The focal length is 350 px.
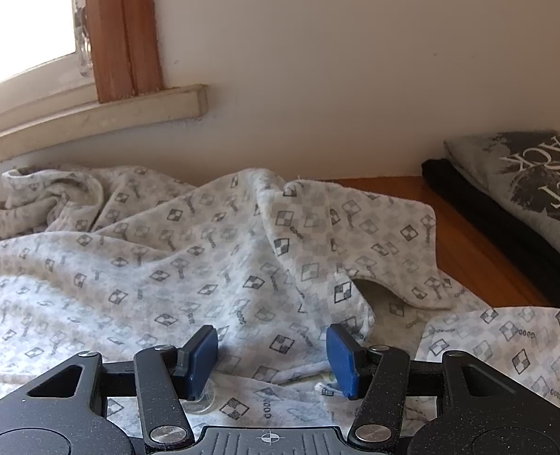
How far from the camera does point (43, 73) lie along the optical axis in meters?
0.364

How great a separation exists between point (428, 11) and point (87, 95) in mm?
427

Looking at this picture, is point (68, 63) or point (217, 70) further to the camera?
point (68, 63)

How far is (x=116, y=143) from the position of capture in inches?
13.03

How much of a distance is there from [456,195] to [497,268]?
10.4 cm

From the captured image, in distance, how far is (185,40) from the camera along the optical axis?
292 mm

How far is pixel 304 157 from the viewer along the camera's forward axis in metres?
0.362

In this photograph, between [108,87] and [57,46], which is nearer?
[108,87]

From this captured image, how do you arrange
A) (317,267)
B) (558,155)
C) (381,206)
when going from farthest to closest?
(558,155) → (381,206) → (317,267)

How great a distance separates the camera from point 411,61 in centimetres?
32.1

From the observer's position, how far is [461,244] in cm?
25.3

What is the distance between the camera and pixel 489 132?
0.350 metres

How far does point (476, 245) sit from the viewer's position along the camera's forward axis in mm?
250

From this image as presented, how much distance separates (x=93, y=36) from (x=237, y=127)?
0.592 feet

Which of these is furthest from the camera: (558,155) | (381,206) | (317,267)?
(558,155)

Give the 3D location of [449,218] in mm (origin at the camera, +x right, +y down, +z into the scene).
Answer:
(154, -10, 290)

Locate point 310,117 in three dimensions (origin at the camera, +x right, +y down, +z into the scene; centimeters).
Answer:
(3.1, -11.2, 34.2)

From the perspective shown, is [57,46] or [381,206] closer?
[381,206]

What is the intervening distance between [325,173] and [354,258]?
0.223 meters

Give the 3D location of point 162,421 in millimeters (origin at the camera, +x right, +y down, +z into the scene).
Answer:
(-23, 38, 58)

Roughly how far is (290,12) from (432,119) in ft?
0.625

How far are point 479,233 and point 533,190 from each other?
0.073 meters

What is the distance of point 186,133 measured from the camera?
1.106 feet
